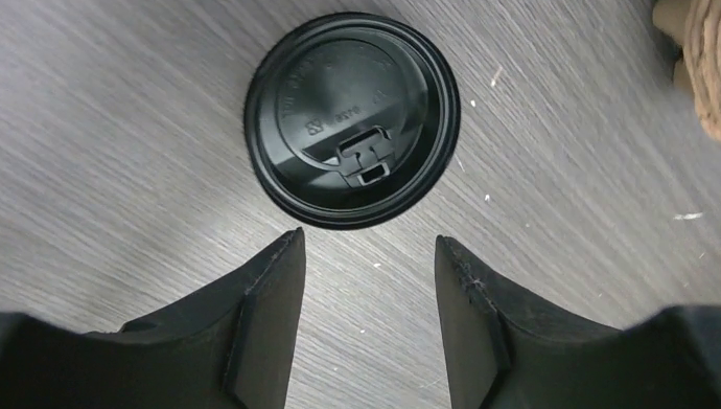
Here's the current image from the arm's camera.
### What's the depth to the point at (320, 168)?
8.3 inches.

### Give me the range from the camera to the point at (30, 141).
7.5 inches.

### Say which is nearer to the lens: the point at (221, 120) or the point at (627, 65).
The point at (221, 120).

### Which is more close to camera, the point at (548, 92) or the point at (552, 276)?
The point at (548, 92).

